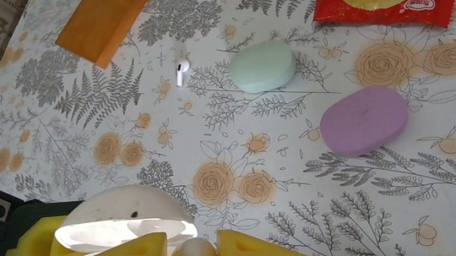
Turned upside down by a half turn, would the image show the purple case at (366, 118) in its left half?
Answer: yes
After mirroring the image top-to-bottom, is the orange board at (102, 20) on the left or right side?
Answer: left
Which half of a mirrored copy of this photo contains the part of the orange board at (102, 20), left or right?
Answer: right
